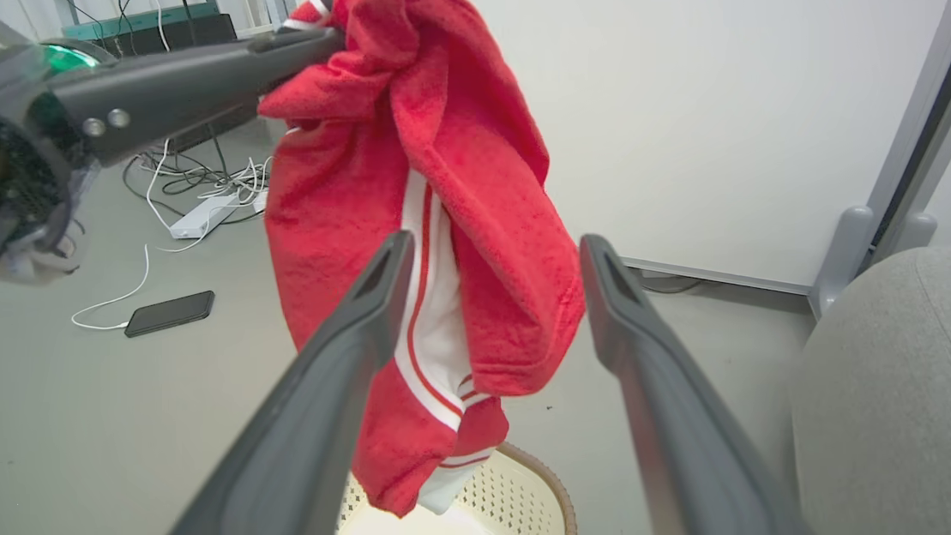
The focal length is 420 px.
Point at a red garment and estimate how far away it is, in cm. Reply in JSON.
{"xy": [421, 159], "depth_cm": 12.5}
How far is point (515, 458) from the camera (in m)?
0.418
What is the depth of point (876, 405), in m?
0.309
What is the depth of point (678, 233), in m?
0.726
